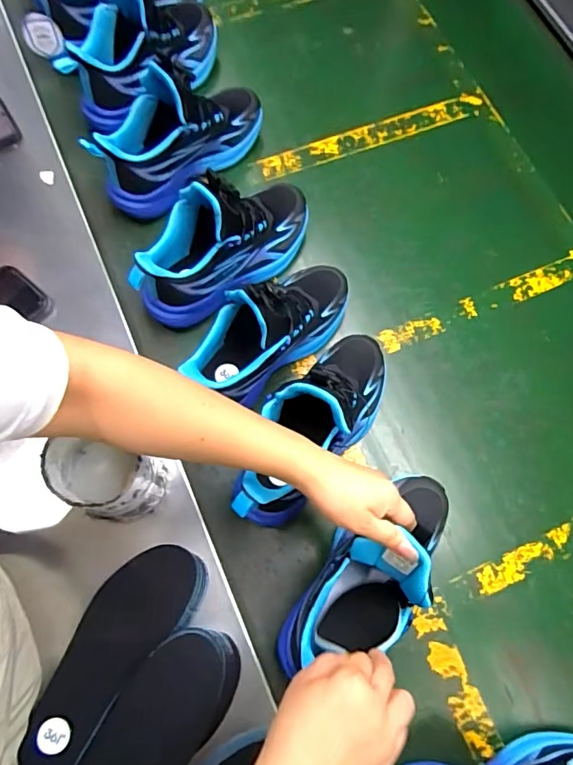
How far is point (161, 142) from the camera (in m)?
0.574
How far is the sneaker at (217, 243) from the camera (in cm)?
57.5
